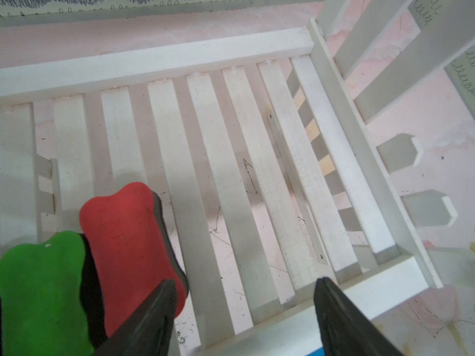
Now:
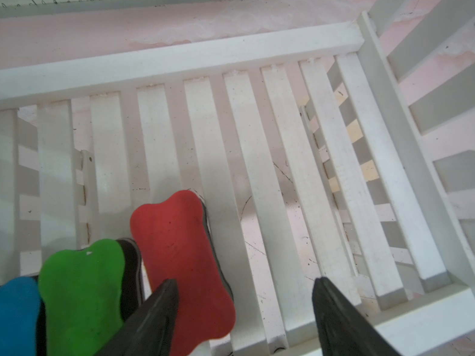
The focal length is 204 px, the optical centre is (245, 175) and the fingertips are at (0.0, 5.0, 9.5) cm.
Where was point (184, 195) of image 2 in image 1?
[135, 187]
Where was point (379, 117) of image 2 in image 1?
[331, 110]
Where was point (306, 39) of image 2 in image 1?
[261, 43]
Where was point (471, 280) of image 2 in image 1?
[414, 249]
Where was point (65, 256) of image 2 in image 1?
[23, 249]
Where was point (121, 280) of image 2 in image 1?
[82, 270]
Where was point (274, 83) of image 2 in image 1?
[234, 83]
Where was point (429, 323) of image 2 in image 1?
[380, 290]
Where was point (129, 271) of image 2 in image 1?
[90, 261]
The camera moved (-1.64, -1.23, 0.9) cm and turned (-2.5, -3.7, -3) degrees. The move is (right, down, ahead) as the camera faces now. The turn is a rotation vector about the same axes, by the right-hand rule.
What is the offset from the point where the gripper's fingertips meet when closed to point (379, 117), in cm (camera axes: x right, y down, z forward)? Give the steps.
In image 1: (331, 110)
Lens distortion: small
Corrected for the turn = (331, 110) rotated by (2.5, 3.7, 3) degrees = (352, 103)
Parallax in x = 352 - 379 = -27 px
Pixels from centre = 352 - 245 = 107 px
Depth = (focal length * move right - pixels from centre * move ahead) / parallax = (204 * (-1.64) - 107 * 0.9) / (-27) = (-334.56 - 96.3) / (-27) = -430.86 / (-27) = 16.0 cm
Right of the camera ~ 10.5 cm
Down from the camera ~ -4.3 cm
Offset = (right, down, depth) - fingertips = (10.5, -4.3, 16.0) - (0.0, 5.0, 9.5) = (10.5, -9.3, 6.5) cm
Would closing now pinch that exact spot? no
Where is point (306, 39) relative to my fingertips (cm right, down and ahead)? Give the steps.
In image 1: (261, 43)
Lens distortion: small
Corrected for the turn = (261, 43) rotated by (2.5, 3.7, 3) degrees = (282, 30)
Parallax in x = 282 - 306 = -24 px
Pixels from centre = 282 - 245 = 37 px
Depth = (focal length * move right - pixels from centre * move ahead) / parallax = (204 * (-1.64) - 37 * 0.9) / (-24) = (-334.56 - 33.3) / (-24) = -367.86 / (-24) = 15.3 cm
Right of the camera ~ 4.6 cm
Down from the camera ~ -9.6 cm
Offset = (right, down, depth) - fingertips = (4.6, -9.6, 15.3) - (0.0, 5.0, 9.5) = (4.6, -14.6, 5.8) cm
Would closing now pinch that exact spot? no
